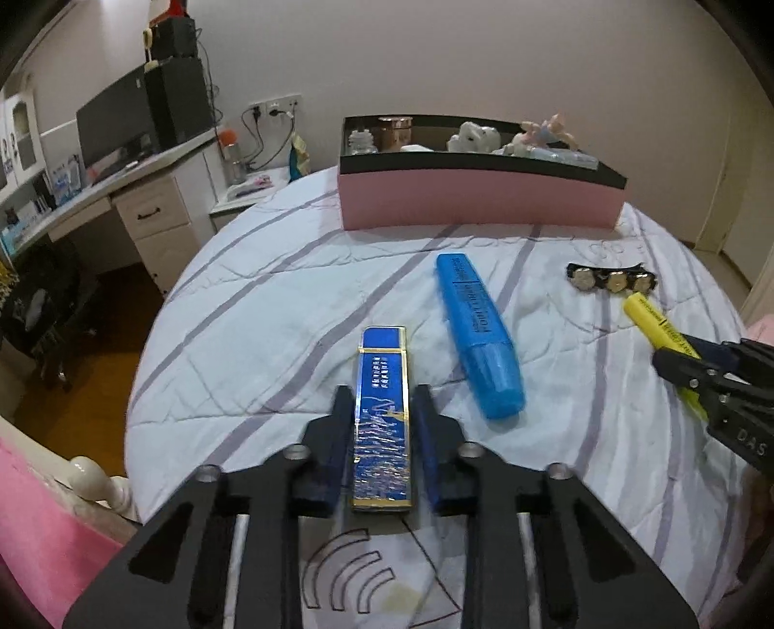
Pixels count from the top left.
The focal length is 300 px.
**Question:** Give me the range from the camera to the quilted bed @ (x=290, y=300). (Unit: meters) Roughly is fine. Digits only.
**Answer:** 0.16

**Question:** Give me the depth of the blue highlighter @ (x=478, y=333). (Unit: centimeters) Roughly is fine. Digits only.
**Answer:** 12

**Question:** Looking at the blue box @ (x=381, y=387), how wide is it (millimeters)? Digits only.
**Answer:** 19

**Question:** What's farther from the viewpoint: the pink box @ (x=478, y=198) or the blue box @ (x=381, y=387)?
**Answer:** pink box

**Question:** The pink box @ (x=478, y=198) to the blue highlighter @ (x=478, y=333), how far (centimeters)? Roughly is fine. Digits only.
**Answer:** 13

